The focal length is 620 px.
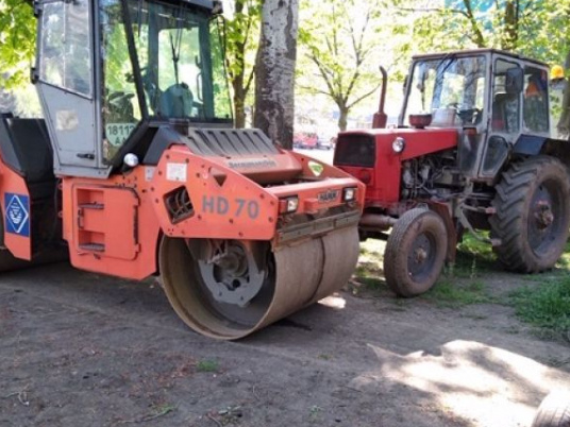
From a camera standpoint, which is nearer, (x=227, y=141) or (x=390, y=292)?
(x=227, y=141)

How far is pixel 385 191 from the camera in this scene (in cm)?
717

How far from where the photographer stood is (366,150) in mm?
7178

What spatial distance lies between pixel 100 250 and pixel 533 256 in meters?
5.12

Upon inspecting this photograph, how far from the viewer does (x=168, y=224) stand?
16.0ft

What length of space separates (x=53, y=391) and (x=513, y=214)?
553 cm

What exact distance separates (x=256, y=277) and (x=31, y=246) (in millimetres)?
2519

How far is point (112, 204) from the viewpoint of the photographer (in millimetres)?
5299

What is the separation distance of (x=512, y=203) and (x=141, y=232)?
4482mm

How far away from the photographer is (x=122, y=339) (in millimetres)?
4841

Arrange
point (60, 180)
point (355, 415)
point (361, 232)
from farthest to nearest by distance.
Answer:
point (361, 232), point (60, 180), point (355, 415)

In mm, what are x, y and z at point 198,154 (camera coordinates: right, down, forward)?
(-681, -464, 4843)

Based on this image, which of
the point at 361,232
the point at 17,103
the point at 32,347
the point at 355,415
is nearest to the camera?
the point at 355,415

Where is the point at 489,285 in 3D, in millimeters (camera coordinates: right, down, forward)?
(2271, 793, 7087)

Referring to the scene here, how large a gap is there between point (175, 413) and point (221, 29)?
3868mm

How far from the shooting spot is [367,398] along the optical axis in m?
3.92

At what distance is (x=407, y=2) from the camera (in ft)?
49.7

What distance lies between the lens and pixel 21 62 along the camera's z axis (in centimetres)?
1236

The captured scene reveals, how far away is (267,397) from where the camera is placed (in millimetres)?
3889

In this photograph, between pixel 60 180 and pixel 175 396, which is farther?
pixel 60 180

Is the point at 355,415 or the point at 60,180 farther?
the point at 60,180

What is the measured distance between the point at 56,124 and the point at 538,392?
4.49 m

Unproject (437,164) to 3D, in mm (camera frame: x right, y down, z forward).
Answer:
(1895, -620, 7835)
